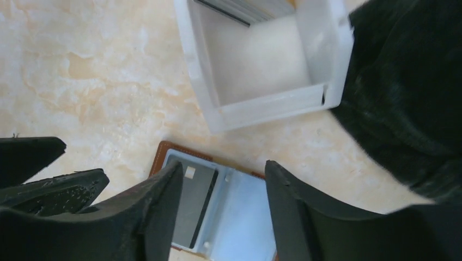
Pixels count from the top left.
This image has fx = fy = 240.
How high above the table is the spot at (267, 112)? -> 3.7 centimetres
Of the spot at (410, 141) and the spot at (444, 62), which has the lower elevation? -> the spot at (410, 141)
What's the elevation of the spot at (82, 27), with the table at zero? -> 0.0 centimetres
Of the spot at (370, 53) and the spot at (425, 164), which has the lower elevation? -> the spot at (370, 53)
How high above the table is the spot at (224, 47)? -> 0.0 centimetres
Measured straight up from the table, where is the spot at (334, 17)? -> 7.7 centimetres
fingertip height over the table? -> 9.9 centimetres
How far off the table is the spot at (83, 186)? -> 12.4 centimetres
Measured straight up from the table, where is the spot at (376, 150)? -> 2.6 centimetres
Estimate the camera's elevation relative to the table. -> 24.7 centimetres
